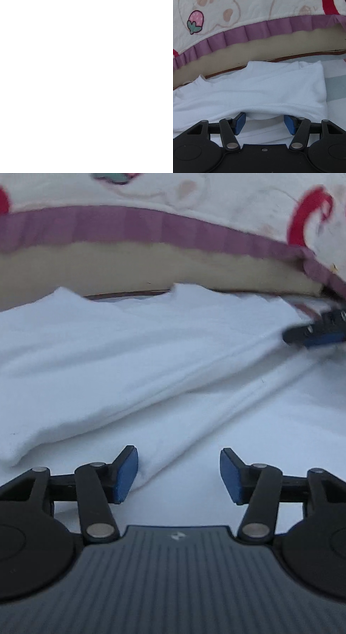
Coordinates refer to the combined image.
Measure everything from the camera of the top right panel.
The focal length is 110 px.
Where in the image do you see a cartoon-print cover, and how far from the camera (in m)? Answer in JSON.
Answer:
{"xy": [251, 7], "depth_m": 0.218}

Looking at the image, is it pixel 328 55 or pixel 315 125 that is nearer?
pixel 315 125

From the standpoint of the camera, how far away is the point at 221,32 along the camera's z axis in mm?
267

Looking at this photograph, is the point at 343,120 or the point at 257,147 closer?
the point at 257,147

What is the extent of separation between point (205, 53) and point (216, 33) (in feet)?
0.27

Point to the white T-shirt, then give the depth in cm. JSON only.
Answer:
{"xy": [251, 88], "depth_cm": 22.9}

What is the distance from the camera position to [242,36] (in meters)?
0.27

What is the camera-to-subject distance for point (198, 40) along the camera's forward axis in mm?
281

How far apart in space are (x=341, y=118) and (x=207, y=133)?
0.20 m

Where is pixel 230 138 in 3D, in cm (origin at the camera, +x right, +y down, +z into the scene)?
(-2.0, 3.5, 6.5)

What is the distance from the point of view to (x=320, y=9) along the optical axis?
7.35 inches

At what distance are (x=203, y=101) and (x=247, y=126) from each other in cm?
13.6

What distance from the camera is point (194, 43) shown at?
0.944ft

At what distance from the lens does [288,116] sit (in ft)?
0.39

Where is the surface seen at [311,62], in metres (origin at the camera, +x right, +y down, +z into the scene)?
(0.140, -0.067, 0.268)

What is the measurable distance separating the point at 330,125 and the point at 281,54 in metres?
0.27

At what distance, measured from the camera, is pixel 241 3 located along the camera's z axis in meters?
0.21

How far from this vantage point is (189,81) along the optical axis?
15.78 inches

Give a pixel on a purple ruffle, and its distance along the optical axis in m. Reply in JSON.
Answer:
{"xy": [239, 34], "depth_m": 0.270}
